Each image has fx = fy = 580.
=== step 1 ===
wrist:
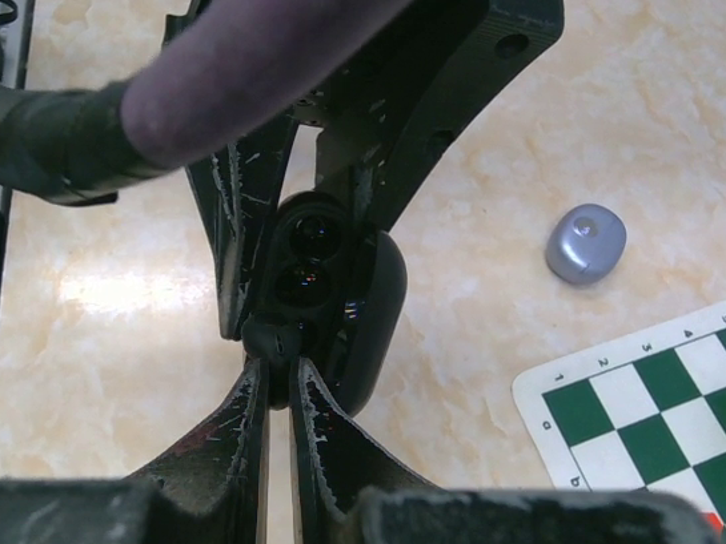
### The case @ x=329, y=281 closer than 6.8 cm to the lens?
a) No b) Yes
a

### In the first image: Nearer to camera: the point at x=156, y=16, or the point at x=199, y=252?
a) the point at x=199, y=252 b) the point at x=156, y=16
a

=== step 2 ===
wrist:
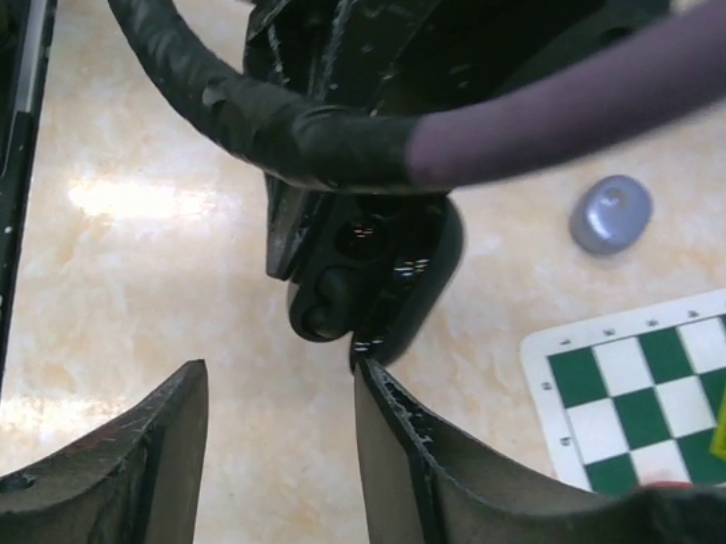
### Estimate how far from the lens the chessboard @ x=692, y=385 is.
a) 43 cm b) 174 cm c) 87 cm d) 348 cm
a

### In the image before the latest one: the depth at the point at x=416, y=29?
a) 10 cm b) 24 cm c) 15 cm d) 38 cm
c

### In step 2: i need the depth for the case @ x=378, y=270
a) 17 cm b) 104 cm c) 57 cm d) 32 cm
a

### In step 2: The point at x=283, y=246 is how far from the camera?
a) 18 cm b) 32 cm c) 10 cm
a

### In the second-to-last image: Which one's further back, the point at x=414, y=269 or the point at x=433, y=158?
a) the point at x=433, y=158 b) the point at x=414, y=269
b

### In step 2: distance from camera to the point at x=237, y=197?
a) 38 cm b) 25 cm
a

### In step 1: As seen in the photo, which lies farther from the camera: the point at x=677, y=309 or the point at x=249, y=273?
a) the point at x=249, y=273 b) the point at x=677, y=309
b

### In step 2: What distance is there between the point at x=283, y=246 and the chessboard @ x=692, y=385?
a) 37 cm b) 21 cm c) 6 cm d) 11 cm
a

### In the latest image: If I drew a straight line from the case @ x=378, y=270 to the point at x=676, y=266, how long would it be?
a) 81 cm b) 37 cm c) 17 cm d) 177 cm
b

